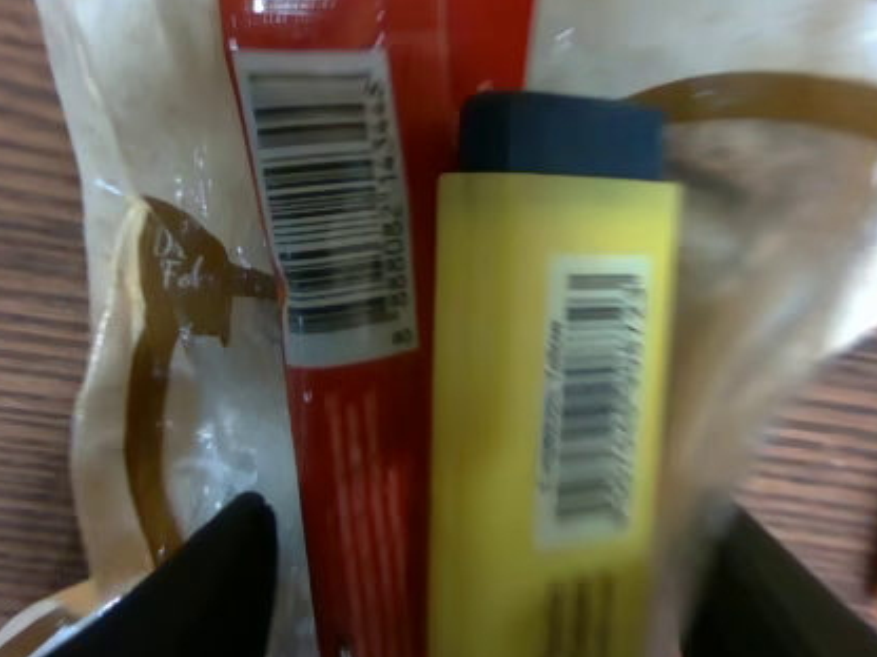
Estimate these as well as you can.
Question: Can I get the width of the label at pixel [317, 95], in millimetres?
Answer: Just about 15 mm.

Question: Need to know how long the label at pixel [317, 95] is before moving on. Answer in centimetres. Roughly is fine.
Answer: Maybe 3 cm.

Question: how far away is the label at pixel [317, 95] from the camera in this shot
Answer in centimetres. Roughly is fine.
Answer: The depth is 7 cm.

